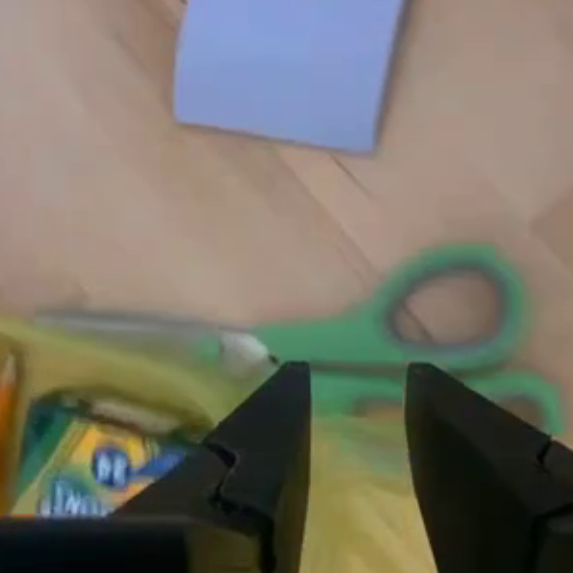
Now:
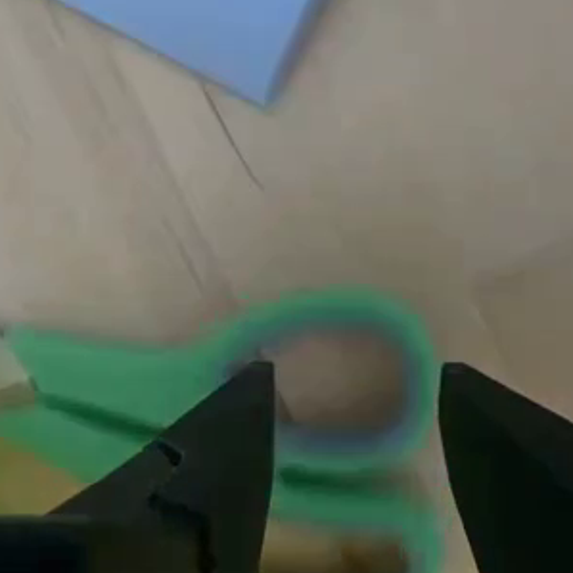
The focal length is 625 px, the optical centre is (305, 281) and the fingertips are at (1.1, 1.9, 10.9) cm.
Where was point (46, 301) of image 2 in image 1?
[268, 305]
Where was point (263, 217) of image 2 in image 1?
[386, 219]
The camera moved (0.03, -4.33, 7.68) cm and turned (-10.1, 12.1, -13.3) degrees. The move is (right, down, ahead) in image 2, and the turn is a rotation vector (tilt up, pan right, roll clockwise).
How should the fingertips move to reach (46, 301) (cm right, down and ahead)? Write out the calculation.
Same point in image 1: (268, 305)
Lens distortion: small
With the camera's turn undone = (268, 305) rotated by (10.1, -12.1, 13.3) degrees = (140, 168)
Shift in y = 168 − 301 = -133 px
Pixels from centre = 168 − 281 = -113 px
Depth = (focal length × move down − pixels from centre × move ahead) / shift = (625 × (-4.33) − (-113) × 7.68) / (-133) = (-2706.25 − (-867.84)) / (-133) = -1838.41 / (-133) = 13.8 cm
Right of the camera = (x − centre x) × depth / focal length = (46 − 305) × 13.8 / 625 = -5.7 cm
Down from the camera = (y − centre y) × depth / focal length = (301 − 281) × 13.8 / 625 = 0.4 cm
From the fingertips = (right, down, depth) − fingertips = (-5.7, 0.4, 13.8) − (1.1, 1.9, 10.9) = (-6.8, -1.5, 2.9) cm
Is that point where the fingertips would close? no
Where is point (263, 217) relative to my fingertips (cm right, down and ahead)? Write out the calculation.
Same point in image 1: (386, 219)
Lens distortion: small
With the camera's turn undone = (386, 219) rotated by (10.1, -12.1, 13.3) degrees = (280, 112)
Shift in y = 112 − 217 = -105 px
Pixels from centre = 112 − 281 = -169 px
Depth = (focal length × move down − pixels from centre × move ahead) / shift = (625 × (-4.33) − (-169) × 7.68) / (-105) = (-2706.25 − (-1297.92)) / (-105) = -1408.33 / (-105) = 13.4 cm
Right of the camera = (x − centre x) × depth / focal length = (263 − 305) × 13.4 / 625 = -0.9 cm
Down from the camera = (y − centre y) × depth / focal length = (217 − 281) × 13.4 / 625 = -1.4 cm
From the fingertips = (right, down, depth) − fingertips = (-0.9, -1.4, 13.4) − (1.1, 1.9, 10.9) = (-2.0, -3.3, 2.5) cm
Is that point where the fingertips would close? no
